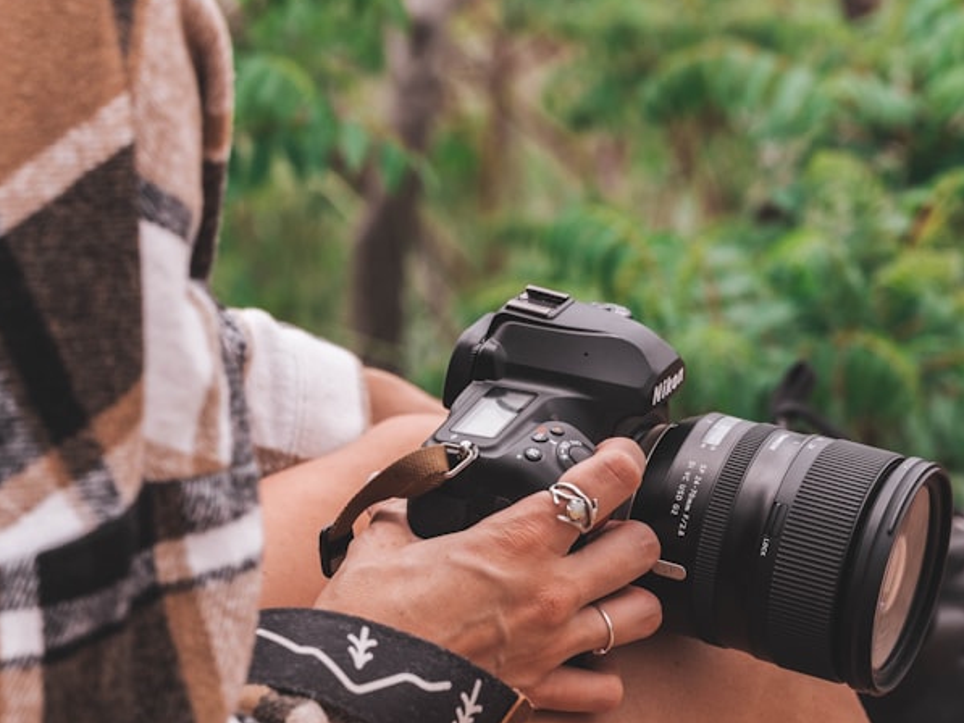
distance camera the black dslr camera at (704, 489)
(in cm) 96.2 centimeters
